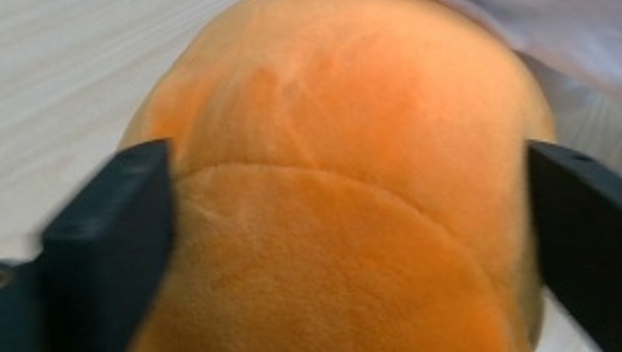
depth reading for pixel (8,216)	18.6 cm
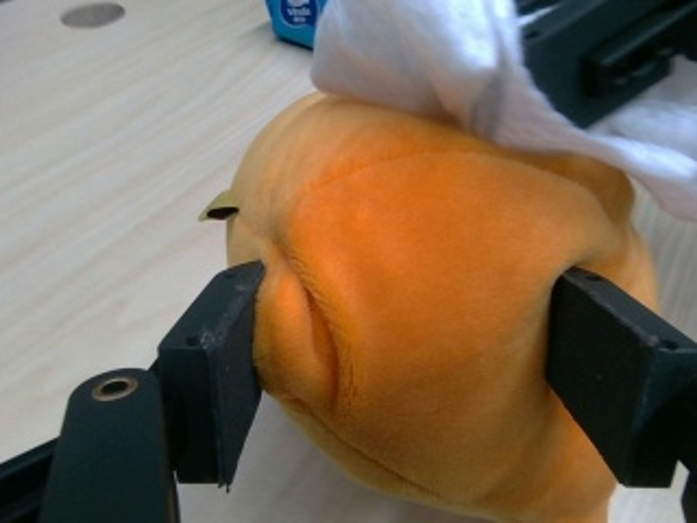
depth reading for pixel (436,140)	8.3 cm
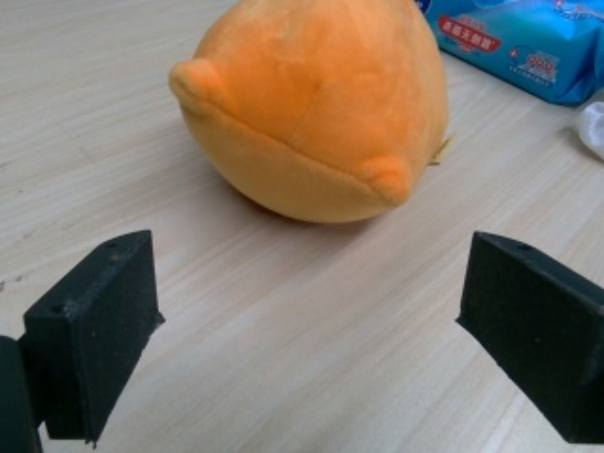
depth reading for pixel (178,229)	21.1 cm
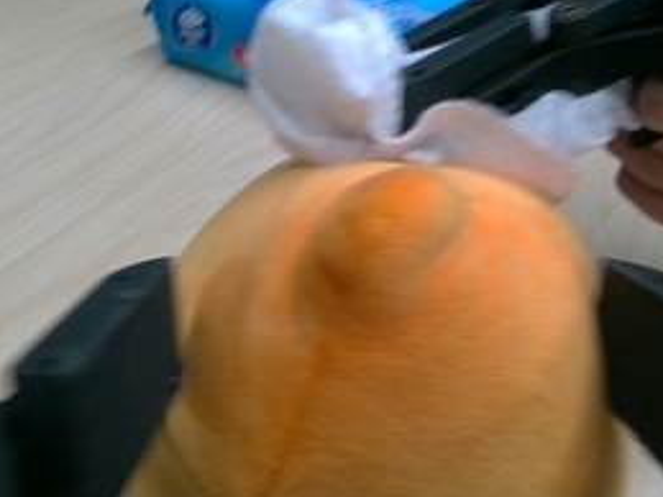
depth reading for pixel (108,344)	6.7 cm
